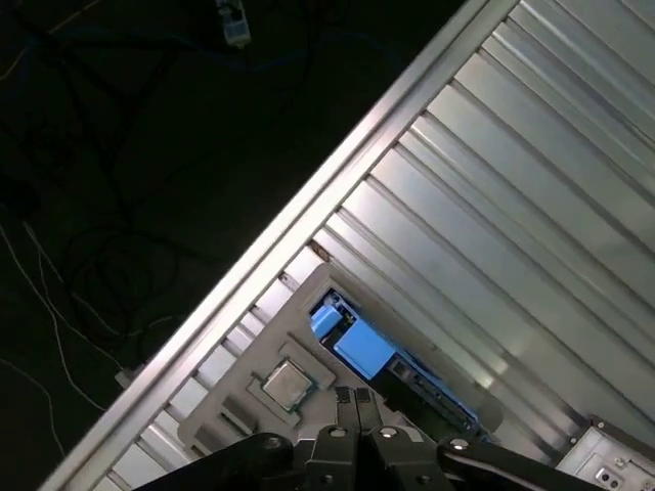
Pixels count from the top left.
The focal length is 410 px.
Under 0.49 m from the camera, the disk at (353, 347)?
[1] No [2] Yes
[2]
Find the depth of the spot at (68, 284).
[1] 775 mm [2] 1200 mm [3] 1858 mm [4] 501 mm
[2]
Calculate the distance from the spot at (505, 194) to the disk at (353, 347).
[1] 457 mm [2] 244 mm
[2]
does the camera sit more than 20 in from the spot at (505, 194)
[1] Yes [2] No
[2]
